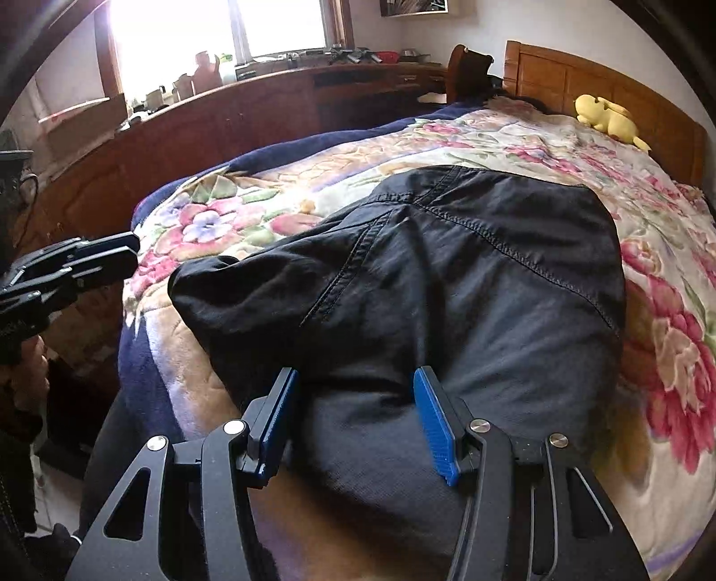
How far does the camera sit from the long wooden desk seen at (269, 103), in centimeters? 81.8 cm.
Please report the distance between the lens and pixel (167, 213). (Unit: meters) 0.328 m.
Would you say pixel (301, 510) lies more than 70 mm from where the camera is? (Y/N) Y.
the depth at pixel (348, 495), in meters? 0.100 m.
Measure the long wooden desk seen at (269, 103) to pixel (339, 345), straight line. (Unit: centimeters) 109.7 cm.
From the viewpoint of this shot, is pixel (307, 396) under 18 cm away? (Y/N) Y.
